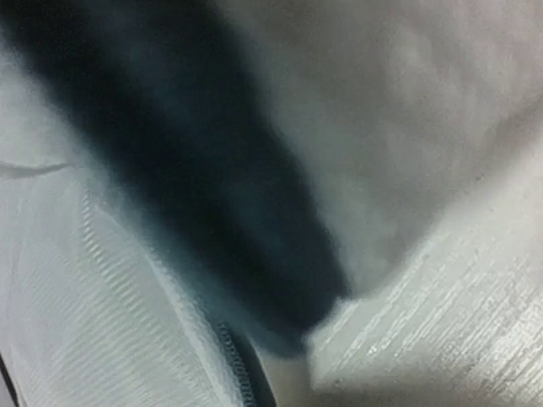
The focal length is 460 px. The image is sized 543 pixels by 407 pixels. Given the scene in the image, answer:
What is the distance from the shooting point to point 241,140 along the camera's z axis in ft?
0.359

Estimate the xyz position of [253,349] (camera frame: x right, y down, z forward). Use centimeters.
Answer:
(-0.4, 3.5, 10.6)

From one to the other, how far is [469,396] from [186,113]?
0.097 meters

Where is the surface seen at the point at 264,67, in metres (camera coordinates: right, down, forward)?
(-0.002, -0.032, 0.107)

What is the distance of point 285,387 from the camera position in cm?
10.0

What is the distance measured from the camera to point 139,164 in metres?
0.134

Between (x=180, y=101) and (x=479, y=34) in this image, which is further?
(x=180, y=101)

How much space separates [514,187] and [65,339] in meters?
0.161

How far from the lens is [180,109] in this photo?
12.4 cm

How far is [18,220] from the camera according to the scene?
19.7cm

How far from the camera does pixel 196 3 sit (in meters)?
0.123

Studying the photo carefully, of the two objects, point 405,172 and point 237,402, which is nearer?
point 405,172

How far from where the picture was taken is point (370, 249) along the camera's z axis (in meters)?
0.089

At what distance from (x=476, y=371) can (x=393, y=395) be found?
0.018m

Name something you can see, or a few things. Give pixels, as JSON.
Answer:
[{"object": "lid mesh", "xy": [108, 319]}, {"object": "blurred dark band", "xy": [175, 130]}]

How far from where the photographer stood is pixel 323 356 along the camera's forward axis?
0.311 ft

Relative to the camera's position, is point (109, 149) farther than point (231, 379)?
Yes
